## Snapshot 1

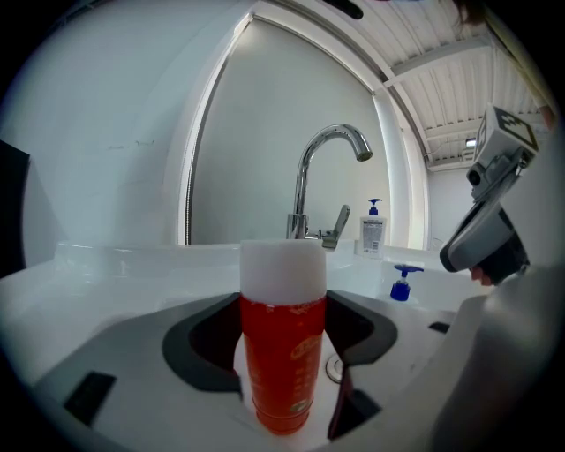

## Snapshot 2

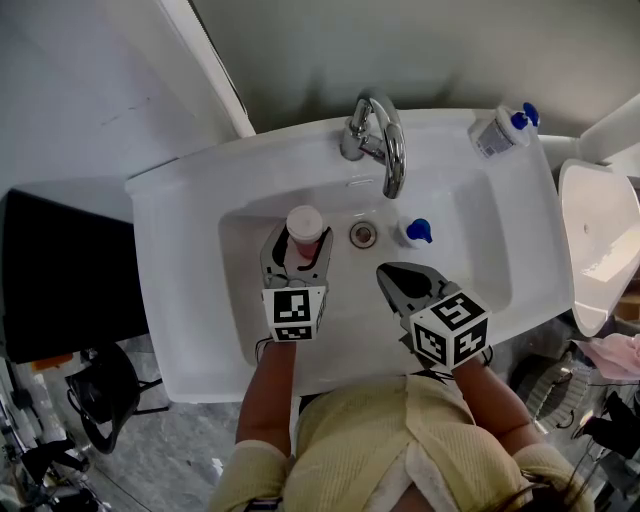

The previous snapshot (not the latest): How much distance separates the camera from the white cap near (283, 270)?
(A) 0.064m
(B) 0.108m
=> A
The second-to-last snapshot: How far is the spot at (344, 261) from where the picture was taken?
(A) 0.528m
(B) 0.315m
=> B
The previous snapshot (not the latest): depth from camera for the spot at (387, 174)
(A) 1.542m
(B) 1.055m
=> B
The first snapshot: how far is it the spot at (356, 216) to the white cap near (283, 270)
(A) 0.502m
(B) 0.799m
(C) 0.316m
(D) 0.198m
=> B
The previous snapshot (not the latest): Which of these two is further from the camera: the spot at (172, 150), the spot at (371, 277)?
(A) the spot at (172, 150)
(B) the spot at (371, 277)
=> B
